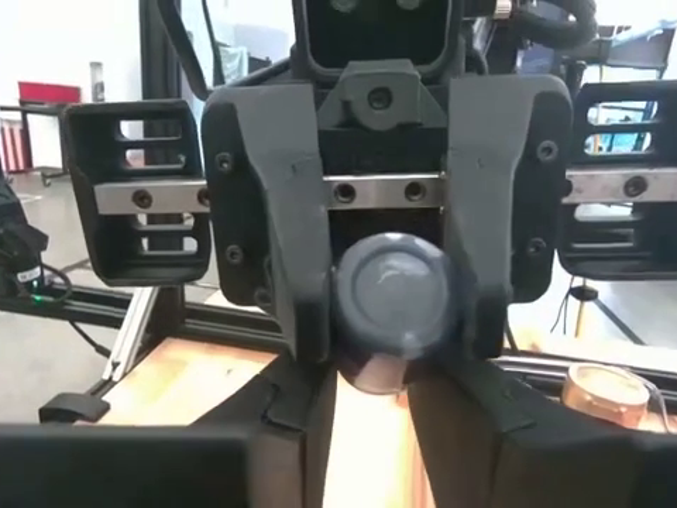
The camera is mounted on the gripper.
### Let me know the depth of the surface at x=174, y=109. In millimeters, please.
139 millimeters

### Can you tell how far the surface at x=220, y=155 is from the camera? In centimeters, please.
11.8 centimeters

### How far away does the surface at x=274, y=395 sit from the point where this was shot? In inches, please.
2.6 inches

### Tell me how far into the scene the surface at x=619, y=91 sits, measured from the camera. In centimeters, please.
12.4 centimeters

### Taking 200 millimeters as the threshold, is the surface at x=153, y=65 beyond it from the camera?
yes

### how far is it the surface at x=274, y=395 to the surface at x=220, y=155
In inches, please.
2.8 inches

